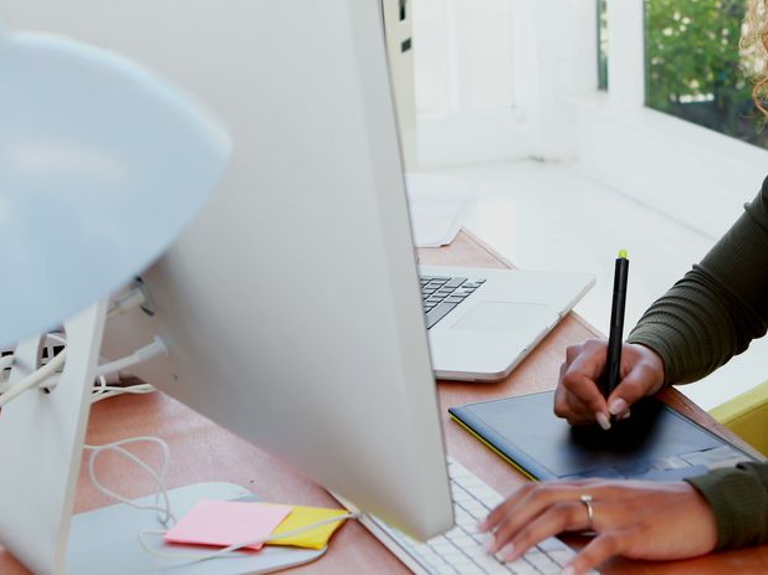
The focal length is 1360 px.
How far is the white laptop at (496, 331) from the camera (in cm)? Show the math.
Endpoints: (419, 279), (594, 284)
Real size ≈ 18.7 cm
Size in the image = √((594 − 419)² + (284 − 279)²) = 175 px
Depth = focal length × real size ÷ size in the image = 1360 × 18.7 ÷ 175 = 145.3 cm
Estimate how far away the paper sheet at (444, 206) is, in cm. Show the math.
Endpoints: (440, 174), (440, 247)
Real size ≈ 10.1 cm
Size in the image = 247 − 174 = 73 px
Depth = focal length × real size ÷ size in the image = 1360 × 10.1 ÷ 73 = 188.2 cm
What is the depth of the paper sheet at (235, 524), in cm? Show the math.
Endpoints: (163, 539), (291, 509)
Real size ≈ 9.7 cm
Size in the image = √((291 − 163)² + (539 − 509)²) = 131 px
Depth = focal length × real size ÷ size in the image = 1360 × 9.7 ÷ 131 = 100.7 cm
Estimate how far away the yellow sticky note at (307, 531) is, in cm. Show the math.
Endpoints: (266, 545), (349, 515)
Real size ≈ 6.4 cm
Size in the image = √((349 − 266)² + (545 − 515)²) = 88 px
Depth = focal length × real size ÷ size in the image = 1360 × 6.4 ÷ 88 = 98.9 cm
